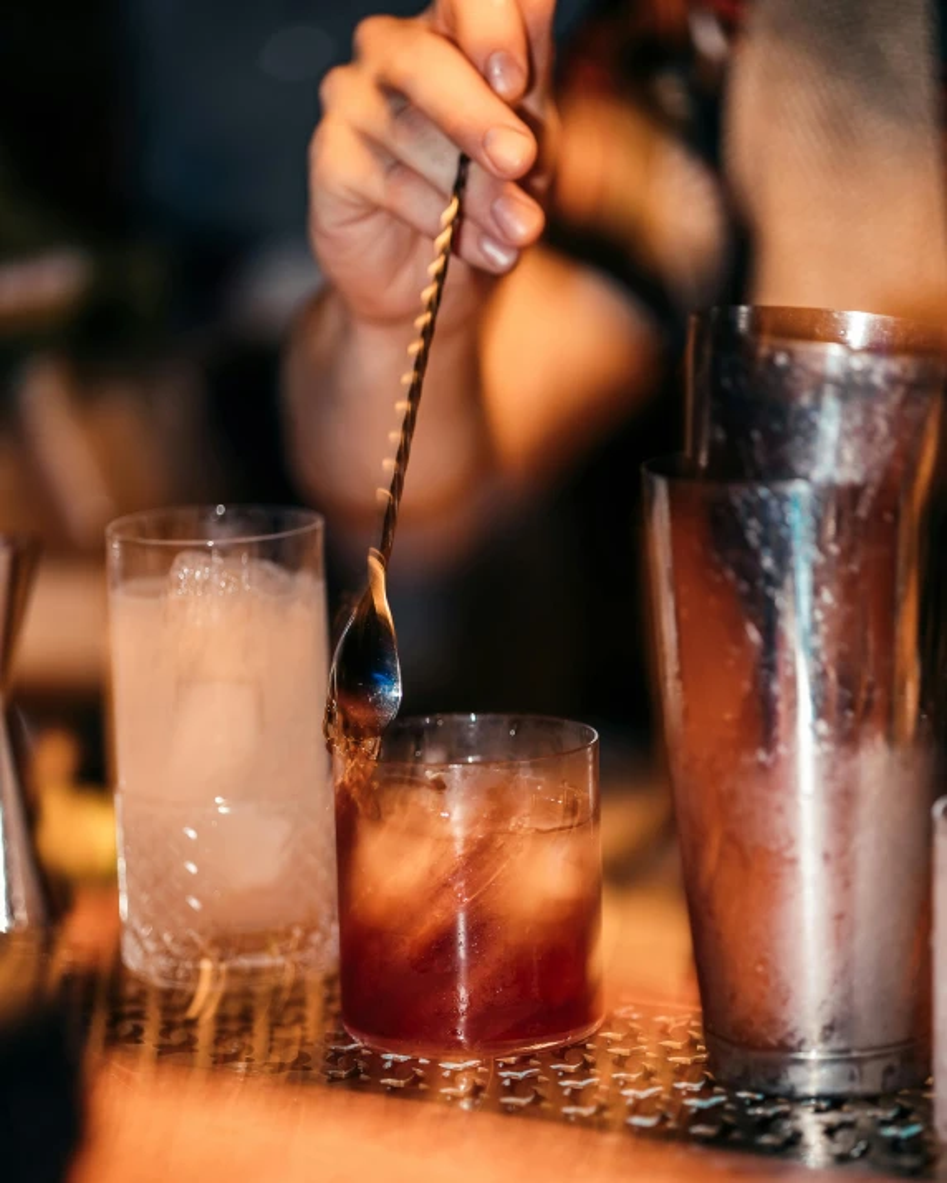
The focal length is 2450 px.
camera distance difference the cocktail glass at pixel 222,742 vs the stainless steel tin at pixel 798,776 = 13.4 centimeters
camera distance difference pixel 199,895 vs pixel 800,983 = 13.4 centimeters
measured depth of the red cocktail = 68.0 centimeters
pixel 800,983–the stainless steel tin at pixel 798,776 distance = 5.5 centimeters
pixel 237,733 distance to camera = 77.4 centimeters
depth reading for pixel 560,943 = 68.9 centimeters
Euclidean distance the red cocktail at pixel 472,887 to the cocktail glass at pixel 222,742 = 12.7 centimeters
